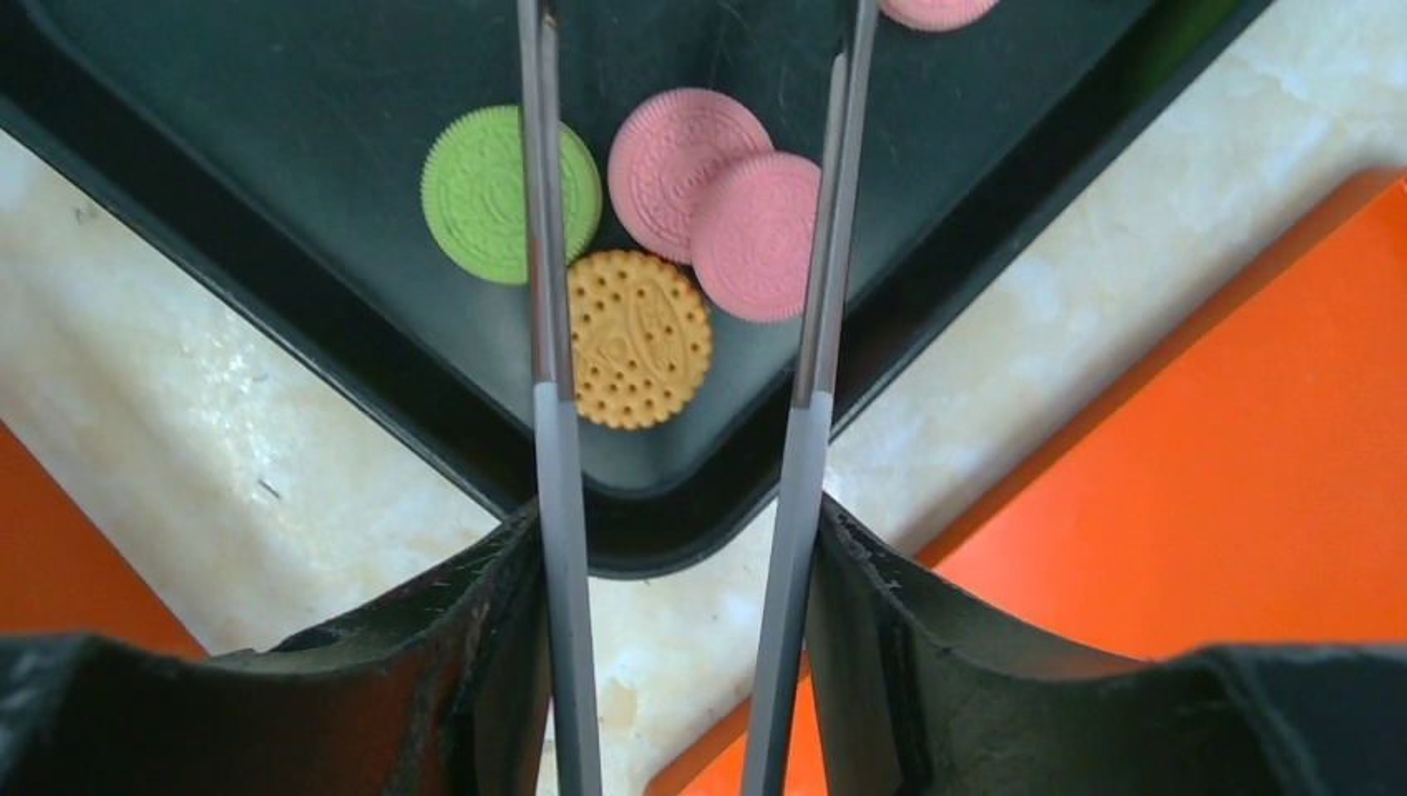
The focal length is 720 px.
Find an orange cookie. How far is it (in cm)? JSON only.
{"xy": [642, 332], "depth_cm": 19.4}
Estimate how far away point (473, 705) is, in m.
0.083
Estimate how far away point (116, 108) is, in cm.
17.3
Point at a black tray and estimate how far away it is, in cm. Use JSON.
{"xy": [241, 116], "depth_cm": 17.9}
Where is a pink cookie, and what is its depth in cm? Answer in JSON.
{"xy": [691, 131], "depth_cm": 18.5}
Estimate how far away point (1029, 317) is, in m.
0.217
